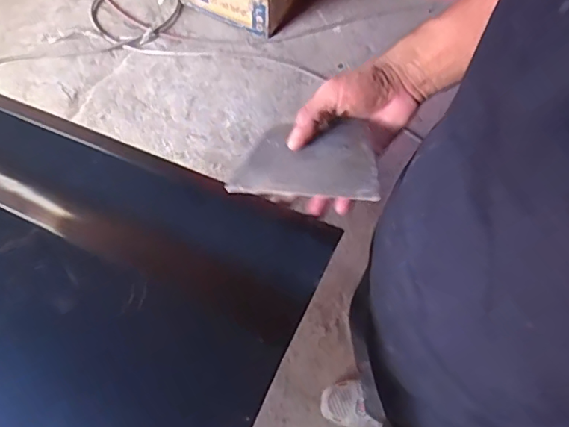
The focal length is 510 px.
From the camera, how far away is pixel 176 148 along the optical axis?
1.761 meters

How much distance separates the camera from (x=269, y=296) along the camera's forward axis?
0.479 metres

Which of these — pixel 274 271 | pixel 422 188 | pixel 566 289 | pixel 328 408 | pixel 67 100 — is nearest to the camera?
pixel 566 289

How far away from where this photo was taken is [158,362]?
43.2cm

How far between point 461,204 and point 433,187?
0.039 metres

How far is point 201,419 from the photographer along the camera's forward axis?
408 millimetres

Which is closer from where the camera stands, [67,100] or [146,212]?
[146,212]

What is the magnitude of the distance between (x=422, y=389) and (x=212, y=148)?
142.7 centimetres

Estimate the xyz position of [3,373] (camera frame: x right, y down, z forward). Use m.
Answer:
(-0.231, 0.132, 0.420)

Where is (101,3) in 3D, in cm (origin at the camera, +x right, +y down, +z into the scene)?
(-75.5, -86.9, 211.2)

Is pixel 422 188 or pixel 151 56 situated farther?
pixel 151 56

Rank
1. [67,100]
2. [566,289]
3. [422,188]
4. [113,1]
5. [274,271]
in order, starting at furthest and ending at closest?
[113,1]
[67,100]
[274,271]
[422,188]
[566,289]

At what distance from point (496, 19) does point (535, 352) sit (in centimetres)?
20.3

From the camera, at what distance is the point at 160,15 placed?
2001 millimetres

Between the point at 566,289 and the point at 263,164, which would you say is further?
the point at 263,164

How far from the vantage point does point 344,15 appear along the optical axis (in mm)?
2000

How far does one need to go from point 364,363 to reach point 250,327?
0.643 meters

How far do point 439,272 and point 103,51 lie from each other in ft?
6.258

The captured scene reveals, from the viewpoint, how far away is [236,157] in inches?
68.43

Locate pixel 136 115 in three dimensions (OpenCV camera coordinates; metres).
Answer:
(-0.542, -0.359, 1.866)

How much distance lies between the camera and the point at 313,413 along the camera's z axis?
1.290 meters

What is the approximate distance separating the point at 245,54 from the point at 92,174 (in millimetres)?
1516

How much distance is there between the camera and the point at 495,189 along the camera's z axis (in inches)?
11.89
